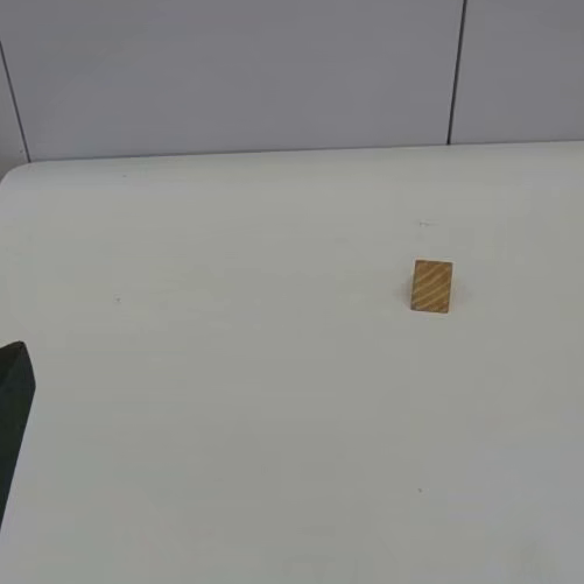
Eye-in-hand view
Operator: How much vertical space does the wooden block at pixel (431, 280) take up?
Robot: 0.9 in
